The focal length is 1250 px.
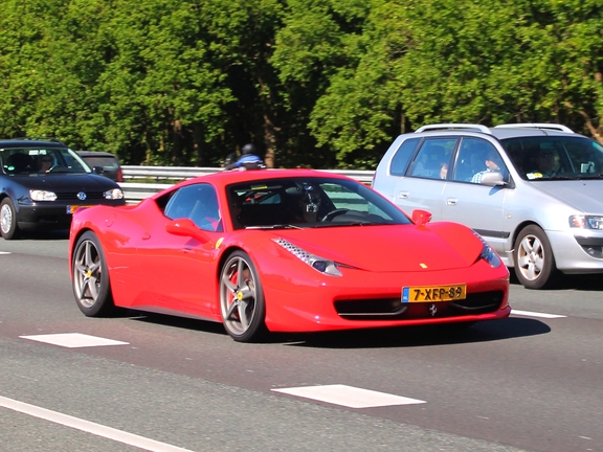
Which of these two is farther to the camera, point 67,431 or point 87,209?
point 87,209

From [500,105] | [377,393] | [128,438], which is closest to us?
[128,438]

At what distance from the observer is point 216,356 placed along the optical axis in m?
8.44

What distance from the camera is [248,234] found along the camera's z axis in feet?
29.3

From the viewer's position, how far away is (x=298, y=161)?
49782 millimetres

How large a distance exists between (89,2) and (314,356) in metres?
41.2

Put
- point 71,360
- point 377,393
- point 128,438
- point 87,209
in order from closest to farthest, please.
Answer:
point 128,438, point 377,393, point 71,360, point 87,209

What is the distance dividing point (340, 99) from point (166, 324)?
93.1ft

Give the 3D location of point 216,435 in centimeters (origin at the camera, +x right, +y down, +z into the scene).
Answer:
(-40, 99, 592)

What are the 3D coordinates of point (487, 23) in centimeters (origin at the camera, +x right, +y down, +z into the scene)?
(439, -479, 2961)

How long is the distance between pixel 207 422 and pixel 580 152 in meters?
8.39

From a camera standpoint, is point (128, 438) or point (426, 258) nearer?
point (128, 438)

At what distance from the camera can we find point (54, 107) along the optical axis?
4815 cm

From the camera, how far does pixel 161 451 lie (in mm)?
5564

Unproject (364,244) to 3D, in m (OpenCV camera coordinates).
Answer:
(0.44, 0.13, 8.78)

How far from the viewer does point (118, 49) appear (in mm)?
46830

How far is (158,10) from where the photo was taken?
45013mm

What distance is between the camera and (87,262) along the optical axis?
10.9 meters

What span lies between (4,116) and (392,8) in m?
21.9

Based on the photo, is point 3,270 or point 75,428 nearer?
point 75,428

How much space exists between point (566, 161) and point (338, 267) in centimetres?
575

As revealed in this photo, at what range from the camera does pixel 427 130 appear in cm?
1506

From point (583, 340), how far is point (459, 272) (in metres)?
1.20
